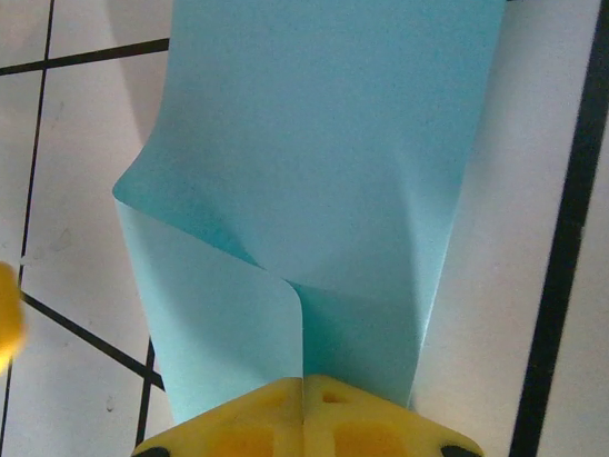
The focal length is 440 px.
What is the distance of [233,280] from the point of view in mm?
110

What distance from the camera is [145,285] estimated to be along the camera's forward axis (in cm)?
13.2

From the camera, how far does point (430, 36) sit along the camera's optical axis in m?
0.084

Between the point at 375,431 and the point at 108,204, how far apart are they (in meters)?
0.119

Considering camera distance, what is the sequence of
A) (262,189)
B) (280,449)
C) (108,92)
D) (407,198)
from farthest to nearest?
1. (108,92)
2. (262,189)
3. (407,198)
4. (280,449)

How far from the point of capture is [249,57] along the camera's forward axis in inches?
4.40

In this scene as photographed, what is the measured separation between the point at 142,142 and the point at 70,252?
0.058 m

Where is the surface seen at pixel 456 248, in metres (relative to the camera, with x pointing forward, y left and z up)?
(0.080, -0.027, -0.004)

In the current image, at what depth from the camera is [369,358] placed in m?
0.087

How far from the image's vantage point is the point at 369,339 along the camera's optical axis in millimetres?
88

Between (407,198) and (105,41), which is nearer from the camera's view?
(407,198)

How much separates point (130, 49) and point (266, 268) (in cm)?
9.5

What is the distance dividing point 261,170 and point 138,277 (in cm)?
5.7

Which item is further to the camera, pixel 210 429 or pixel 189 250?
pixel 189 250

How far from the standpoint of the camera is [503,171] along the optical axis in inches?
2.99

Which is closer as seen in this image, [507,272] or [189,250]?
[507,272]

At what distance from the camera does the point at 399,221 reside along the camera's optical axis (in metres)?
0.086

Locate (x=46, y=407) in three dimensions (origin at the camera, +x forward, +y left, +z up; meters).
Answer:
(0.169, 0.103, -0.071)

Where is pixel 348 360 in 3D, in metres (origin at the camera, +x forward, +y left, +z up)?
(0.090, -0.009, -0.027)

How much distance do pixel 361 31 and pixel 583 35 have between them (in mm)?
40

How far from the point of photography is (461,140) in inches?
3.15

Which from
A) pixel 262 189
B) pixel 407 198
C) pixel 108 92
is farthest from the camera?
pixel 108 92

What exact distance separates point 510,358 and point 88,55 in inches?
6.71
